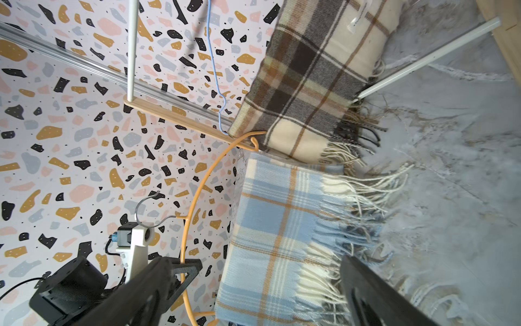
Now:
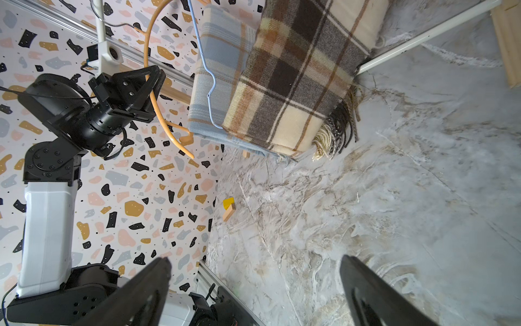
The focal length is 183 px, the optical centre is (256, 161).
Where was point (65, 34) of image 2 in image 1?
[93, 78]
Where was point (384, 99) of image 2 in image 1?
[397, 116]
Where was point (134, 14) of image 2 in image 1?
[155, 57]
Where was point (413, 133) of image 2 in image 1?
[433, 147]
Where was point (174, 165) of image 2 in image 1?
[188, 191]
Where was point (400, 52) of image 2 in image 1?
[407, 72]
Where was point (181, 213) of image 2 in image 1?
[196, 241]
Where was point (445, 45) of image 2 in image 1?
[452, 64]
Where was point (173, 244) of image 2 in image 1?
hidden
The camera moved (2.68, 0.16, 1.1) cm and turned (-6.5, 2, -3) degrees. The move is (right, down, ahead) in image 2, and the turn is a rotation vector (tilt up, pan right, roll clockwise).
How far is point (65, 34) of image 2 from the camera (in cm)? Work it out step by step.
Match in image 1: (93, 78)
Lens distortion: small, but non-square pixels can throw off triangulation
Depth by eye ≈ 61.0 cm
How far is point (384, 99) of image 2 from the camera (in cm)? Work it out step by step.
Match in image 1: (397, 116)
Lens distortion: small
With the camera's turn undone = (397, 116) rotated by (6.5, -2, 3) degrees = (394, 102)
Shift in x = 394 − 384 = 10 px
Pixels from centre = 394 − 256 = 138 px
Depth = (focal length × move right − pixels from centre × move ahead) ÷ shift = (183 × 2.68 − 138 × 1.1) ÷ 10 = (490.44 − 151.8) ÷ 10 = 338.64 ÷ 10 = 33.9 cm
